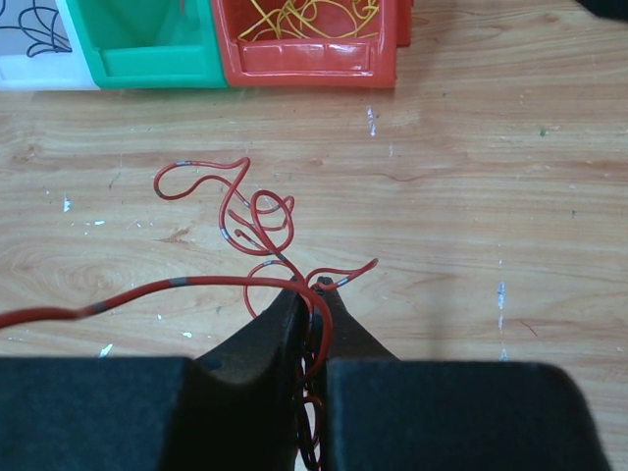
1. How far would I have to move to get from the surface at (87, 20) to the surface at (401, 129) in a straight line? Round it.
Approximately 25 centimetres
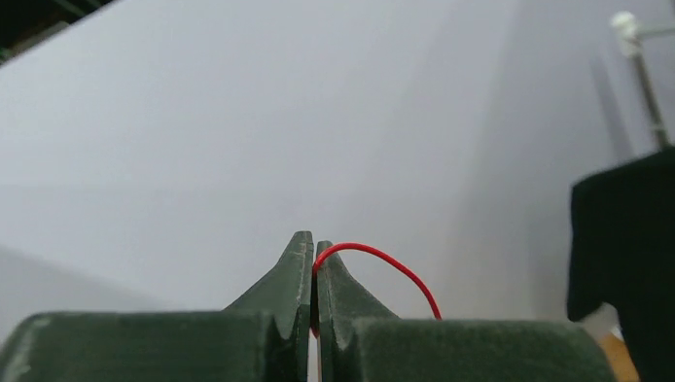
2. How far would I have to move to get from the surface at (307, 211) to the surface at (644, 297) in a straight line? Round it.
Approximately 51 centimetres
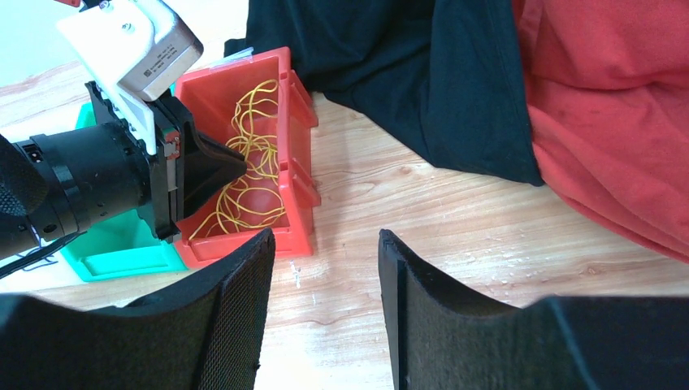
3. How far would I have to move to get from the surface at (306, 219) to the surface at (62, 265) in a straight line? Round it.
Approximately 31 centimetres
